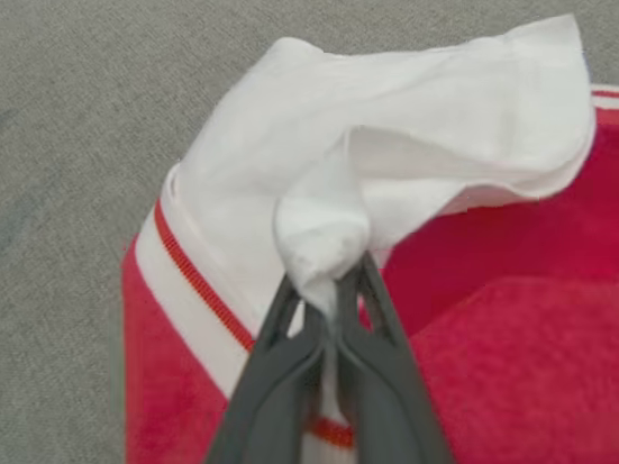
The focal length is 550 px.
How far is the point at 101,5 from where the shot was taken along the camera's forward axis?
24.4 cm

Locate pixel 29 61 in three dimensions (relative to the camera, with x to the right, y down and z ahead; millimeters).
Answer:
(-118, -71, 228)

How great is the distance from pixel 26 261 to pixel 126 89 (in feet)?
0.237

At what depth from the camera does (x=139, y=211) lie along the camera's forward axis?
0.577 feet

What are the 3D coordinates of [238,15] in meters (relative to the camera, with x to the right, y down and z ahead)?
(-0.030, -0.090, 0.224)

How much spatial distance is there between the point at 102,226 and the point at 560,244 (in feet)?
0.432

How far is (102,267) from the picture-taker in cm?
16.9

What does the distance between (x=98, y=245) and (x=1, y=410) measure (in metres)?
0.050

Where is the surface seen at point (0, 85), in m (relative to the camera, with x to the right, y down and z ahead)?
(-0.126, -0.059, 0.223)

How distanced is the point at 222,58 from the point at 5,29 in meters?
0.114

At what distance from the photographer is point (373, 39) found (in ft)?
0.669

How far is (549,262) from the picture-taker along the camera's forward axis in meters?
0.132

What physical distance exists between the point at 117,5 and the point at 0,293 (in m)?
0.139

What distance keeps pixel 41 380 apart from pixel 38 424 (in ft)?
0.038

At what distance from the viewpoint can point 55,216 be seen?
7.18 inches

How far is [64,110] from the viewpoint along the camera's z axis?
0.207m

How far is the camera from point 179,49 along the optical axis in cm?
21.6

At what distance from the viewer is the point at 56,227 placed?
0.181 meters
